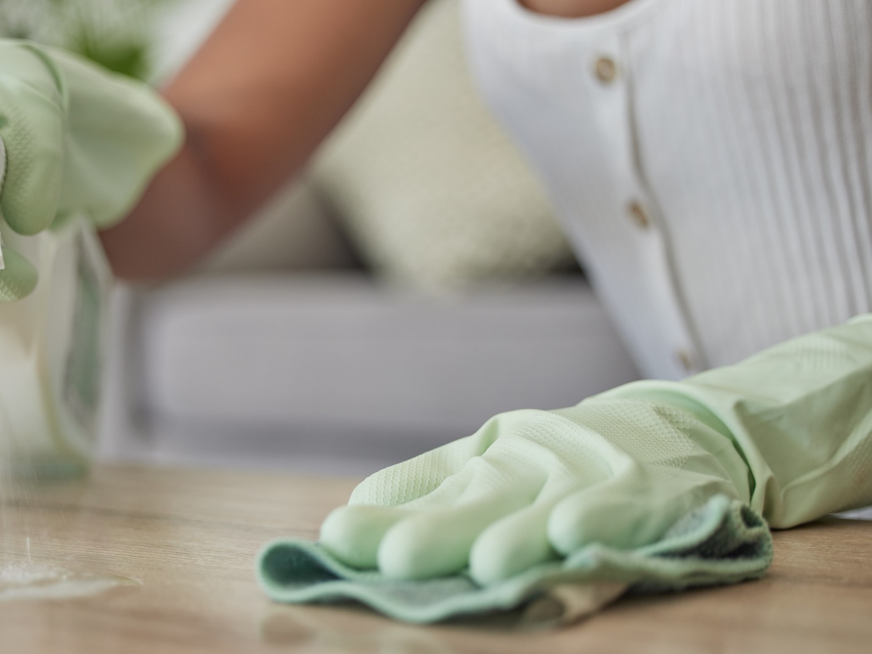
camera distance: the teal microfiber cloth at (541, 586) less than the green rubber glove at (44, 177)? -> yes
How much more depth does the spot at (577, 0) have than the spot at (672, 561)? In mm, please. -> approximately 418 millimeters
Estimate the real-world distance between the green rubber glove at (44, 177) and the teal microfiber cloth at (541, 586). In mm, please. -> approximately 328 millimeters
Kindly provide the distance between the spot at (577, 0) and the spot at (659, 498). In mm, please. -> approximately 497 millimeters
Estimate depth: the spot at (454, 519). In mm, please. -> approximately 590 millimeters
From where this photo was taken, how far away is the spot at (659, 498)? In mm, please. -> approximately 606 millimeters
